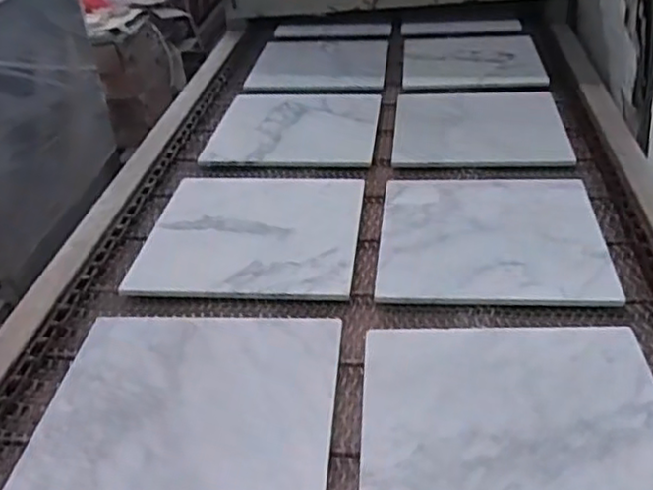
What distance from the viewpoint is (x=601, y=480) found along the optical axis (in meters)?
0.608

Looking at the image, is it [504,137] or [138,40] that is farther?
[138,40]

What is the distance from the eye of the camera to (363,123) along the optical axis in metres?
1.277

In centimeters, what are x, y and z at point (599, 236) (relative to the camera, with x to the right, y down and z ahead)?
(36.3, -1.1, 90.4)

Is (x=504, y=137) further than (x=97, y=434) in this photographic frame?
Yes

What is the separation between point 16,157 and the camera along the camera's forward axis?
1.829m

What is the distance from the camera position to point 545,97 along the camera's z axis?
4.309 feet

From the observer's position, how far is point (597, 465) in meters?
0.623

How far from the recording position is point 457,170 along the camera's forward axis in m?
1.131

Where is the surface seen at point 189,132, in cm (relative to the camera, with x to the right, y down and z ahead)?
(-25.6, -21.0, 129.3)

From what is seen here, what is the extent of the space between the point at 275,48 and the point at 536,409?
1208mm

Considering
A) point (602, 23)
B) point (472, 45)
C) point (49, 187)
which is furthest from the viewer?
point (49, 187)

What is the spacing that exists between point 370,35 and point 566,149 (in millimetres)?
710

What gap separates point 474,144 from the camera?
1195 millimetres

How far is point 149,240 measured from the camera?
98.9 centimetres

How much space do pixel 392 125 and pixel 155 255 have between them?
0.531 meters

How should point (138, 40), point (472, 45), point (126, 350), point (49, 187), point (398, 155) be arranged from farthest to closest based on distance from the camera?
point (138, 40)
point (49, 187)
point (472, 45)
point (398, 155)
point (126, 350)

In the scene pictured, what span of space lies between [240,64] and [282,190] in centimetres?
60.8

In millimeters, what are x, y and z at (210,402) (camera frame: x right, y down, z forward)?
(-121, 165, 724)

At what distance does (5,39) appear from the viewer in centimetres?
171.9

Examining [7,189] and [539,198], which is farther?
[7,189]

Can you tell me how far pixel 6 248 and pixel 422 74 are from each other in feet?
3.820

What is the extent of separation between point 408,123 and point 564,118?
28.1cm
